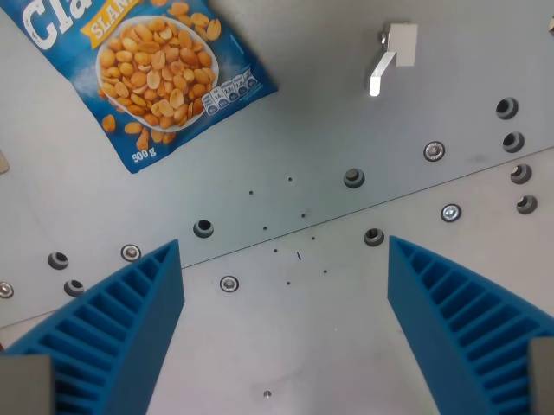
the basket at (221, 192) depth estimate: no basket visible
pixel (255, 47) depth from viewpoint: 40.5 cm
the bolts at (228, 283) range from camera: 50.0 cm
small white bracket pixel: (395, 52)
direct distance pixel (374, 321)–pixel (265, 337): 11.1 cm
